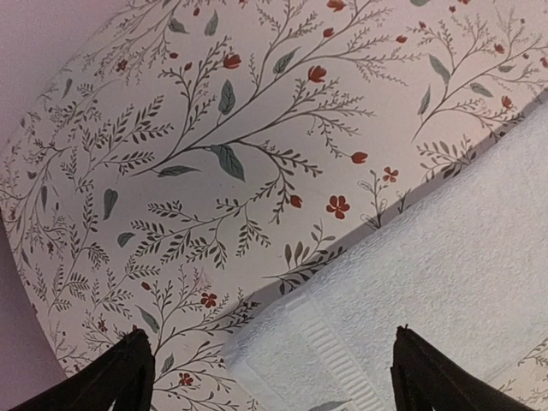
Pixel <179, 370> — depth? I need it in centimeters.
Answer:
~23.3 cm
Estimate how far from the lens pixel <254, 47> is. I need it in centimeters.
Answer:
~22.6 cm
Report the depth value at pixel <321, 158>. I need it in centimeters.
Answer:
~21.2 cm
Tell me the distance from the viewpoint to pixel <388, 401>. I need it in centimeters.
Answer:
~19.1 cm
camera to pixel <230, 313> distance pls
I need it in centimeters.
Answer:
~22.3 cm
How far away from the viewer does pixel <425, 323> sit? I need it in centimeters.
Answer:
~18.7 cm
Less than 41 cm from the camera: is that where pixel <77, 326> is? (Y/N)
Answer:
Y
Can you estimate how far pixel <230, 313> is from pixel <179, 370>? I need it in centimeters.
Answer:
~8.6 cm
